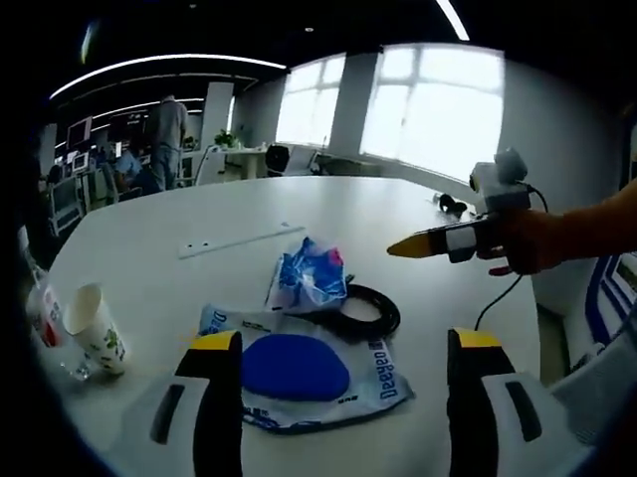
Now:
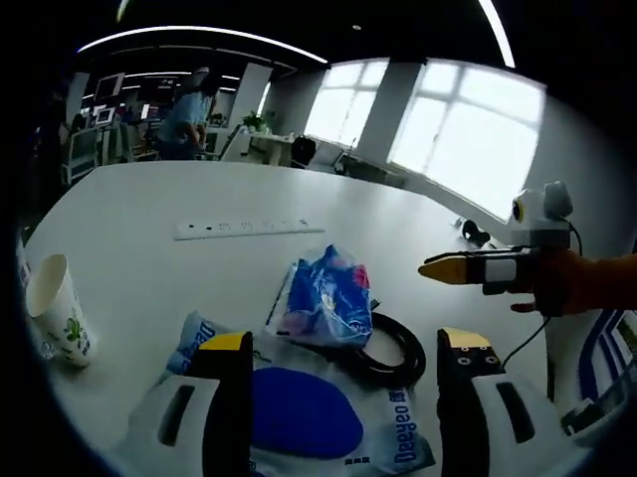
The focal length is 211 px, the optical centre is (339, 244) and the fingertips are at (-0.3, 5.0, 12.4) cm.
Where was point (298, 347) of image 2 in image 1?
[290, 317]
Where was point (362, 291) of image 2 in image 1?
[337, 268]
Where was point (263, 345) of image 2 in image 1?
[263, 320]
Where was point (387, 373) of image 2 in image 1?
[366, 327]
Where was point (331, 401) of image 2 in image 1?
[320, 355]
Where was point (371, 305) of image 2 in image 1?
[346, 278]
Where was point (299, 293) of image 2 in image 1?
[286, 278]
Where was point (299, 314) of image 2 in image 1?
[287, 292]
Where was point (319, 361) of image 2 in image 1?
[309, 324]
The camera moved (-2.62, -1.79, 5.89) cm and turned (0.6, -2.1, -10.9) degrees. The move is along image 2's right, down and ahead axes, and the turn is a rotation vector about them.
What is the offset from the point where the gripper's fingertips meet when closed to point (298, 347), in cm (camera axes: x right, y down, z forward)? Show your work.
Match in image 1: (290, 317)
Lens distortion: too large to triangulate
Estimated depth ≈ 17.3 cm
Right of the camera ≈ -3.7 cm
Down from the camera ≈ 9.3 cm
From the fingertips = (right, down, depth) − fingertips = (-3.7, 9.3, 17.3) − (-0.3, 5.0, 12.4) = (-3.4, 4.3, 4.9) cm
Between the fingers? no
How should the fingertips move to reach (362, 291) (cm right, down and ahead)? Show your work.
Match in image 1: (337, 268)
Lens distortion: small
Corrected for the turn = (337, 268) rotated by (-0.6, 2.1, 10.9) degrees = (340, 270)
Disparity in x = 340 − 362 = -22 px
Pixels from centre = 340 − 339 = 1 px
Depth = (focal length × move right − pixels from centre × move ahead) / disparity = (211 × (-2.62) − 1 × 5.89) / (-22) = (-552.82 − 5.89) / (-22) = -558.71 / (-22) = 25.4 cm
Right of the camera ≈ 2.9 cm
Down from the camera ≈ 5.8 cm
From the fingertips = (right, down, depth) − fingertips = (2.9, 5.8, 25.4) − (-0.3, 5.0, 12.4) = (3.2, 0.8, 13.0) cm
Between the fingers? no
